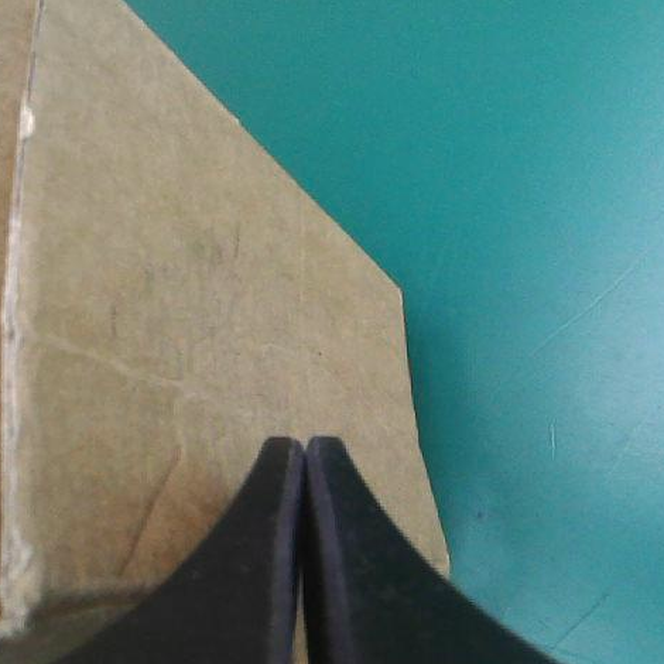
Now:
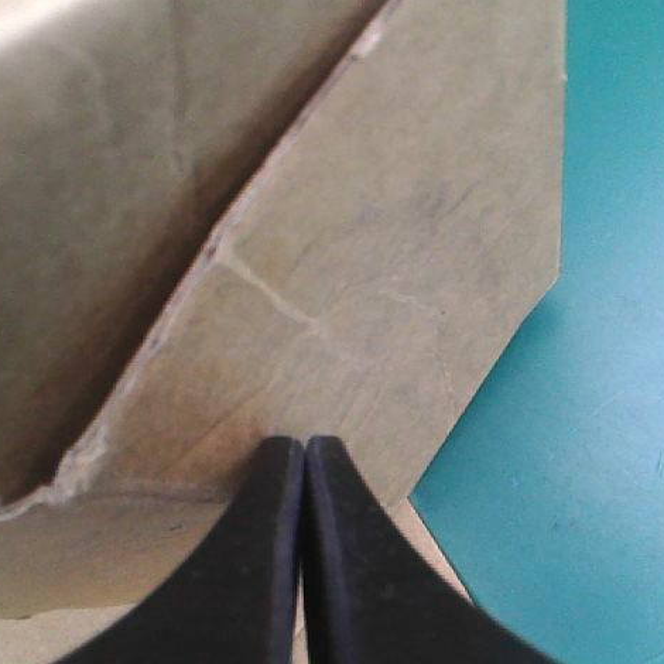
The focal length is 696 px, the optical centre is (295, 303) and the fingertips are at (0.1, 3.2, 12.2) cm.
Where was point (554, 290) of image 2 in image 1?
[408, 303]
